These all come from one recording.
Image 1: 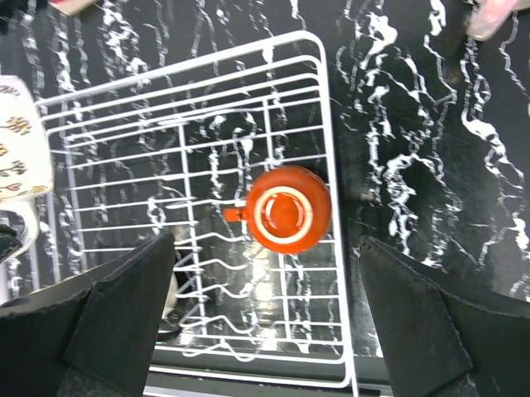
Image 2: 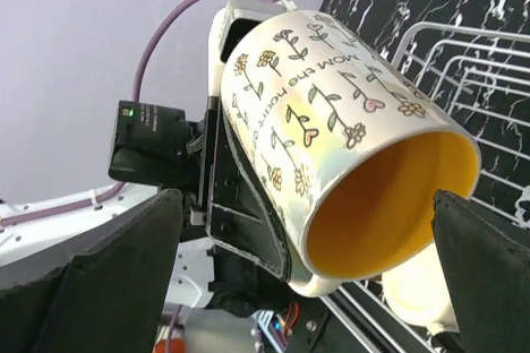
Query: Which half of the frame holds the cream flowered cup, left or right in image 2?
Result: right
